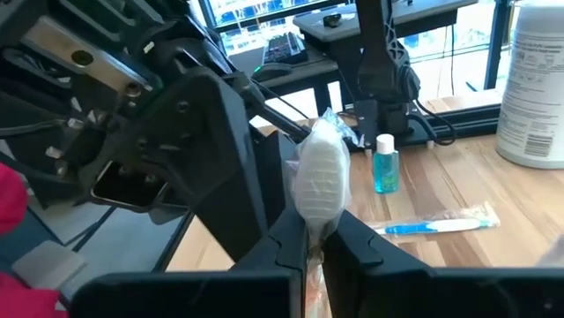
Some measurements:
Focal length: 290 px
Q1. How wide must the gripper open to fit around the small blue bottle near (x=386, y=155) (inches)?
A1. About 1.3 in across.

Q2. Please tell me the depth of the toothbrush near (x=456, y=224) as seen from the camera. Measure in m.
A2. About 0.347 m from the camera.

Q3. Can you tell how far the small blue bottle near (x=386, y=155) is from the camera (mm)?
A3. 395 mm, roughly.

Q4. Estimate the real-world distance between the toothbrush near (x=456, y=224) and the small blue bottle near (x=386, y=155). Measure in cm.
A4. About 12.0 cm.

